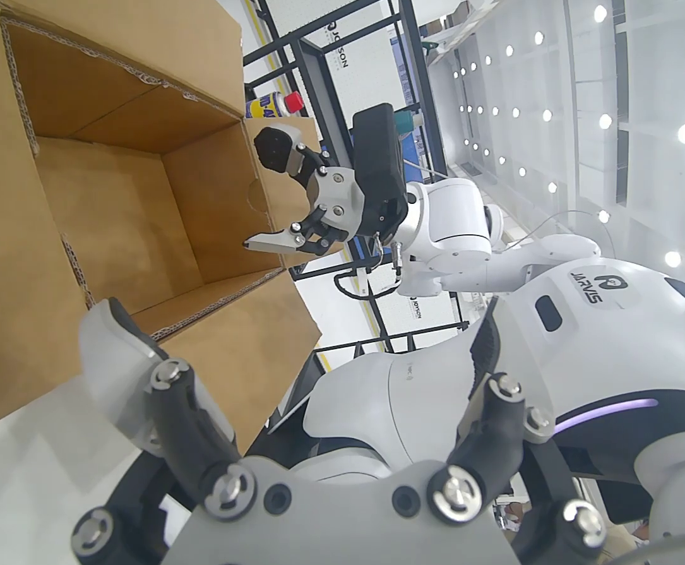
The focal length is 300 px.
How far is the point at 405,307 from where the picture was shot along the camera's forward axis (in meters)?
3.705

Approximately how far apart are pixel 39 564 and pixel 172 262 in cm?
35.6

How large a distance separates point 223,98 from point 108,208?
198mm

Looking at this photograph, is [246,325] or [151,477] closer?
[151,477]

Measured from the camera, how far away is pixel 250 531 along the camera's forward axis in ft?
0.174

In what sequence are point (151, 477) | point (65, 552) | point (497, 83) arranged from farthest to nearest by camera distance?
point (497, 83)
point (65, 552)
point (151, 477)

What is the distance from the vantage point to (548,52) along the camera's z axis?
164.30 inches

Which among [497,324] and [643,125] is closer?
[497,324]

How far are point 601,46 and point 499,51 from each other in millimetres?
1758

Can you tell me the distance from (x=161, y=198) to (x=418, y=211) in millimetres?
382

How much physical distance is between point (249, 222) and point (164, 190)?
14.0cm

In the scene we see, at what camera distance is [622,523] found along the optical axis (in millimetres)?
391

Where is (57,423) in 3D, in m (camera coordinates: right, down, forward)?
(-0.275, 0.136, 0.270)

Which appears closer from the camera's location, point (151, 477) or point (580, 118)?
point (151, 477)

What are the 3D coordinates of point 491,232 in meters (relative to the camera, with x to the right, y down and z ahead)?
(0.172, -0.057, 0.346)

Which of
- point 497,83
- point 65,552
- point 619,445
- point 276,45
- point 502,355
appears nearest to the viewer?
point 502,355

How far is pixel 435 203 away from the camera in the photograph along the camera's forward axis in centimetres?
34.7

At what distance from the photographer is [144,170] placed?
1.416 feet

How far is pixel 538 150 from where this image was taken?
500.5cm

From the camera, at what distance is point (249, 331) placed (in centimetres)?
32.6

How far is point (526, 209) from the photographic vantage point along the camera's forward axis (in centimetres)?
544.2

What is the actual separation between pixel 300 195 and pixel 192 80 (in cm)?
22.9

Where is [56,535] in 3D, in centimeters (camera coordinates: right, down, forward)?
(-26.4, 23.2, 24.3)
